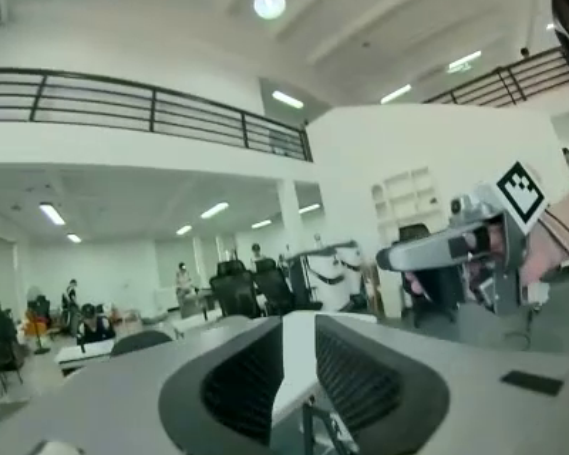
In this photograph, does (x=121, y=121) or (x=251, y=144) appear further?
(x=251, y=144)

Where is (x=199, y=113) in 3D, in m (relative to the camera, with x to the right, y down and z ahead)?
(-1.428, -1.886, 3.172)

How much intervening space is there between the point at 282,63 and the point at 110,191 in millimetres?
4876

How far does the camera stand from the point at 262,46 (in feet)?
13.921

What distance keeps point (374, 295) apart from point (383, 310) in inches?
10.65

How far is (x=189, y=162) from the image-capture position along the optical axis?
2.735 meters

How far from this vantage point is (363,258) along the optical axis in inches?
147.27

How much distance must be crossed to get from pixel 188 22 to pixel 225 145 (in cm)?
299.5

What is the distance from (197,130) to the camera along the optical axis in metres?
3.061

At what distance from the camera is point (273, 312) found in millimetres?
2472

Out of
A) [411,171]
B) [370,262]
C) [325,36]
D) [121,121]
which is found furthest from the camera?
[325,36]

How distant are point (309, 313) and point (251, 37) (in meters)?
5.846

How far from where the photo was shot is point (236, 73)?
380.3 centimetres

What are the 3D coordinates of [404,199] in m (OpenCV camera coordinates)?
(1.909, -0.424, 3.110)

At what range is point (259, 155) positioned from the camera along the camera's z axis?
3584mm

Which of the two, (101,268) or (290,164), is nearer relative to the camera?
(290,164)

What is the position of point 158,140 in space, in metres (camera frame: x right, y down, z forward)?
(-1.666, -1.125, 2.475)

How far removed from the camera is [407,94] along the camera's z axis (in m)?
6.409

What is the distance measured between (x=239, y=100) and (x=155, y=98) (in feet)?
5.635

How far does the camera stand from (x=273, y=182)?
4.009 meters

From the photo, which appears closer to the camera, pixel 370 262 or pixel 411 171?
pixel 411 171

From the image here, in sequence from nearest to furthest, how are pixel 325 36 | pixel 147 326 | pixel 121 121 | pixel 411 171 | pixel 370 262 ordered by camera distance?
pixel 121 121
pixel 411 171
pixel 370 262
pixel 325 36
pixel 147 326

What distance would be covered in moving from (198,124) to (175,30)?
7.058 feet
